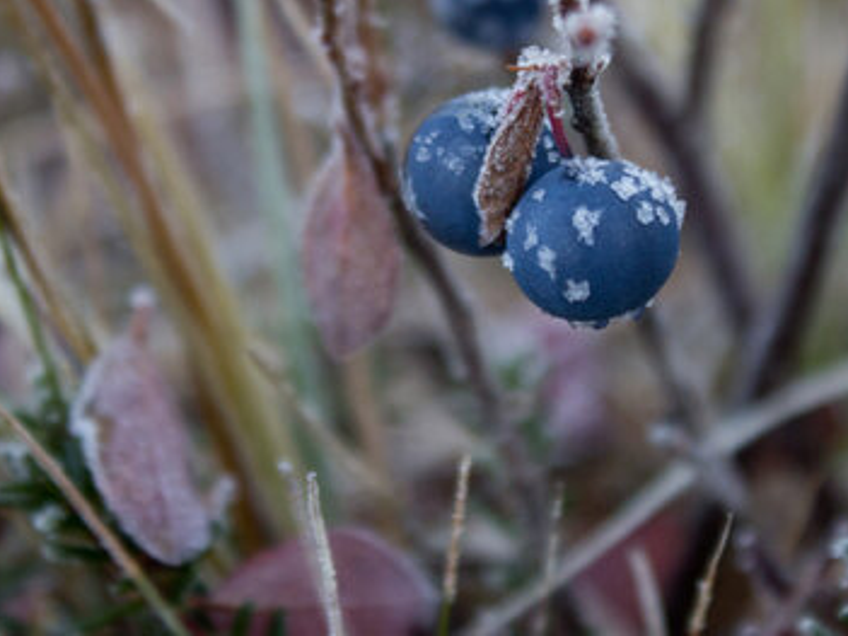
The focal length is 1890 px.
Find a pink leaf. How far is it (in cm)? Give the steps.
Location: (141, 451)
Endpoints: (112, 344), (175, 564)
Apparent size = sqrt((175 - 112)^2 + (564 - 344)^2) = 229 px
True size: about 1.4 cm
Distance = focal length * true size / apparent size = 1890 * 1.4 / 229 = 11.6 cm
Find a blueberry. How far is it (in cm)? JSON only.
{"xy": [595, 240], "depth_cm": 8.9}
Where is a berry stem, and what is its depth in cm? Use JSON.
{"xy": [392, 192], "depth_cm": 10.5}
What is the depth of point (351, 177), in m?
0.103
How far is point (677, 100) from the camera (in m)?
0.149
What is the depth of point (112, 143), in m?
0.127
